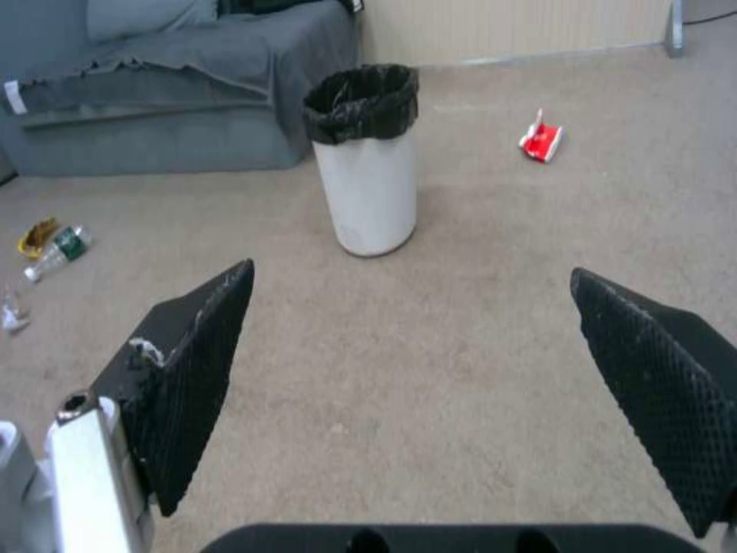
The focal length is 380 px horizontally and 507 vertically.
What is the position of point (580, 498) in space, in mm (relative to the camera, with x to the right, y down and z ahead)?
(258, 197, 461)

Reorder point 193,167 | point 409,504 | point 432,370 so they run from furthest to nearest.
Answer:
point 193,167, point 432,370, point 409,504

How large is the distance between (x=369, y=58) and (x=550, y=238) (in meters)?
1.284

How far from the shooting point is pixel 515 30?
155.1 centimetres

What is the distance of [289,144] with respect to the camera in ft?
3.982

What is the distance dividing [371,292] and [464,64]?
1.211m

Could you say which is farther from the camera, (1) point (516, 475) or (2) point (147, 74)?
(2) point (147, 74)

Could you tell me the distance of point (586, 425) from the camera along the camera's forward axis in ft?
1.702

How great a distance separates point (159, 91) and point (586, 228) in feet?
4.219

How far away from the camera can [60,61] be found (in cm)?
148.6

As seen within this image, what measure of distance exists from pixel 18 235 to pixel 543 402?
166.6 centimetres

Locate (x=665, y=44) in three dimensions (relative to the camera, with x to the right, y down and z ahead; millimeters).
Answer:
(1098, -665, 1395)

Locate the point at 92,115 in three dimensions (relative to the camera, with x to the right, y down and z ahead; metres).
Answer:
(-1.007, -0.458, 1.360)

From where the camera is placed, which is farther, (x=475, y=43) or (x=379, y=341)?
(x=475, y=43)

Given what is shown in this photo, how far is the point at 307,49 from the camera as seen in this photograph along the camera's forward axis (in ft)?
3.850

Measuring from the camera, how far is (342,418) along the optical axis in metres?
0.591

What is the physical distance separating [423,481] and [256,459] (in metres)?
0.251

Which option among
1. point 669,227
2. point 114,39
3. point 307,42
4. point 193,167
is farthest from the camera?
point 114,39

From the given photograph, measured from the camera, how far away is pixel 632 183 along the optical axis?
2.884 ft

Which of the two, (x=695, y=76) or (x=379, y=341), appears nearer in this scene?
(x=379, y=341)

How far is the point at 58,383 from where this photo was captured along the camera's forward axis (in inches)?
30.03

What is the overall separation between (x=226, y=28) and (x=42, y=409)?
3.478 ft

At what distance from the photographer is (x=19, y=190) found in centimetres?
159.7
